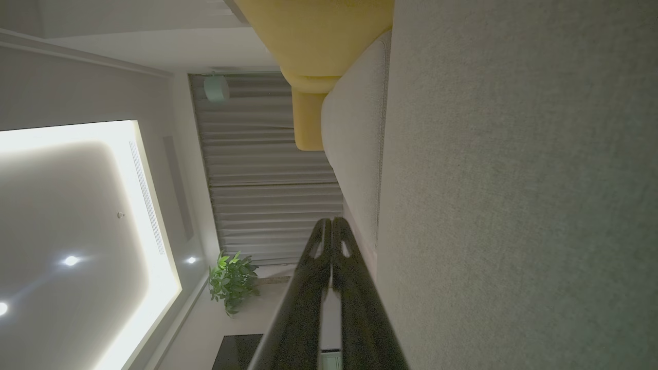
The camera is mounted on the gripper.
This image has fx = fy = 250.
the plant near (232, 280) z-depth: 344.2 cm
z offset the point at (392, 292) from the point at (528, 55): 21.9 cm
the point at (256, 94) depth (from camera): 354.2 cm
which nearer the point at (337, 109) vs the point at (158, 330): the point at (337, 109)
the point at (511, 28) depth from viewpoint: 13.6 cm
